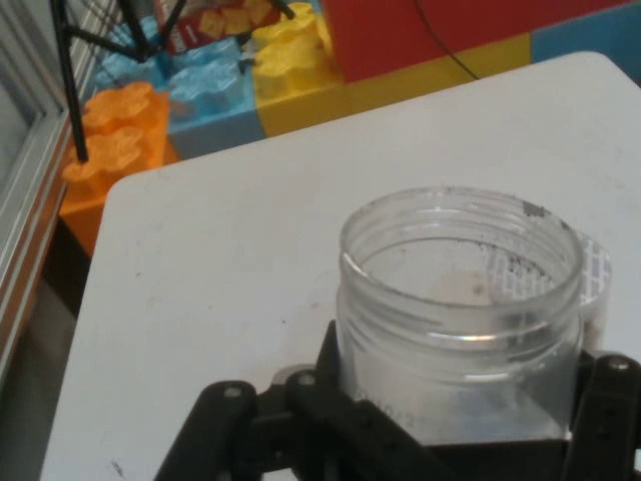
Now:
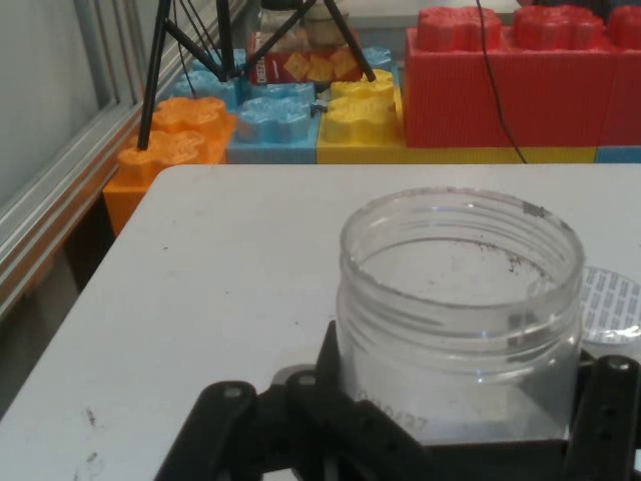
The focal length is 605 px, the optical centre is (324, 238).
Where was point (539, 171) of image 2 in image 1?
[477, 88]
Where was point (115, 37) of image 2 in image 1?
[19, 50]
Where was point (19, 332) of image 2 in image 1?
[26, 372]
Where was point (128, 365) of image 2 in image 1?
[140, 406]
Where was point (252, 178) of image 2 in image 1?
[202, 172]
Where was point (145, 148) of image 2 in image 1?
[87, 159]
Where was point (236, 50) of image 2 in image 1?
[144, 20]
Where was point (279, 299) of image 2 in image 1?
[263, 298]
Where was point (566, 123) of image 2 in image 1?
[494, 17]
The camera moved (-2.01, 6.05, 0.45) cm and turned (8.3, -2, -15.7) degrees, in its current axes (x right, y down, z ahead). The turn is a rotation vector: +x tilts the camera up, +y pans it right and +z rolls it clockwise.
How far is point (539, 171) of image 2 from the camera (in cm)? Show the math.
Match in image 1: (477, 88)
Lens distortion: small
Without the rotation = (477, 88) rotated by (-8.3, 2, 15.7) degrees = (519, 225)
Shift in y = 225 - 171 = 54 px
Pixels from centre = 225 - 238 = -13 px
Depth = (focal length · move down - pixels from centre · move ahead) / shift = (605 · 6.05 - (-13) · 0.45) / 54 = (3660.25 - (-5.85)) / 54 = 3666.1 / 54 = 67.9 cm
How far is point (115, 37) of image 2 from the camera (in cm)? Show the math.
Match in image 1: (19, 50)
Lens distortion: small
Without the rotation = (19, 50) rotated by (-8.3, 2, 15.7) degrees = (104, 76)
Shift in y = 76 - 37 = 39 px
Pixels from centre = 76 - 238 = -162 px
Depth = (focal length · move down - pixels from centre · move ahead) / shift = (605 · 6.05 - (-162) · 0.45) / 39 = (3660.25 - (-72.9)) / 39 = 3733.15 / 39 = 95.7 cm
